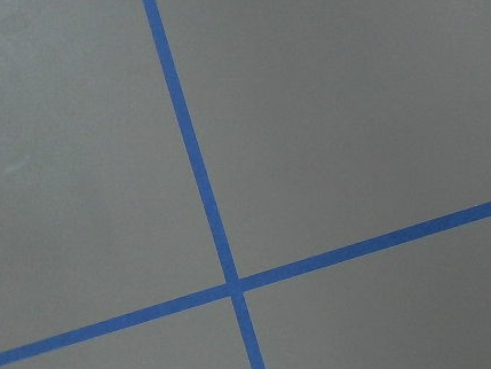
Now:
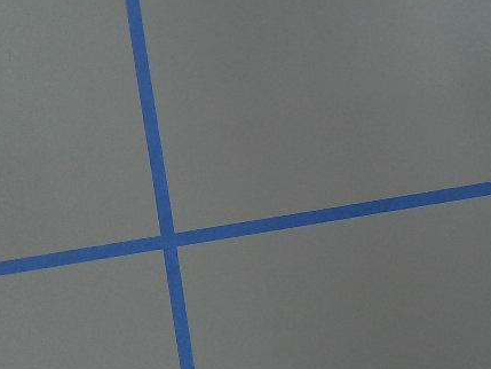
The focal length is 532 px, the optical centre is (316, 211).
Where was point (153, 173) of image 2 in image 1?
[211, 223]
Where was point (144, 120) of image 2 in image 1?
[195, 174]
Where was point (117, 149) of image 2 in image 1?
[174, 205]
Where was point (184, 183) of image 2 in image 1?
[241, 229]
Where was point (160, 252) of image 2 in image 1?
[228, 299]
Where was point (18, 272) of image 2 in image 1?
[103, 334]
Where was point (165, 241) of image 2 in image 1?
[231, 288]
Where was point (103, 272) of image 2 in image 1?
[179, 325]
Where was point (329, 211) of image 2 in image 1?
[388, 236]
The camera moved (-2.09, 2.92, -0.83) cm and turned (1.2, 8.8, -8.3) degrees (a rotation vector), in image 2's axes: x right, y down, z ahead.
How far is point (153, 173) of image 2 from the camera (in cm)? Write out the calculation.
In image 1: (211, 223)
Lens distortion: small
With the camera's turn undone = (211, 223) rotated by (-1.2, -8.8, 8.3) degrees = (121, 213)
Disparity in y = 213 - 173 = 40 px
Pixels from centre = 213 - 211 = 2 px
Depth = (focal length × move down - pixels from centre × move ahead) / disparity = (532 × 2.92 - 2 × (-0.83)) / 40 = (1553.44 - (-1.66)) / 40 = 1555.1 / 40 = 38.9 cm
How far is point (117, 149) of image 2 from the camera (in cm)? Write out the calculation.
In image 1: (174, 205)
Lens distortion: small
With the camera's turn undone = (174, 205) rotated by (-1.2, -8.8, 8.3) degrees = (84, 188)
Disparity in y = 188 - 149 = 39 px
Pixels from centre = 188 - 211 = -23 px
Depth = (focal length × move down - pixels from centre × move ahead) / disparity = (532 × 2.92 - (-23) × (-0.83)) / 39 = (1553.44 - 19.09) / 39 = 1534.35 / 39 = 39.3 cm
